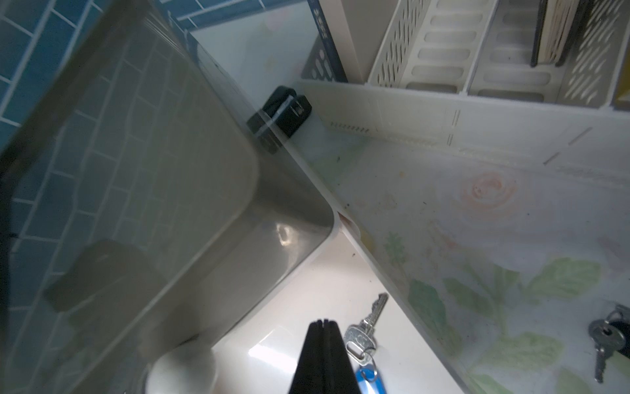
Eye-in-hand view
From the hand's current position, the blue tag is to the right.
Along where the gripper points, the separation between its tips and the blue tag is 4 cm.
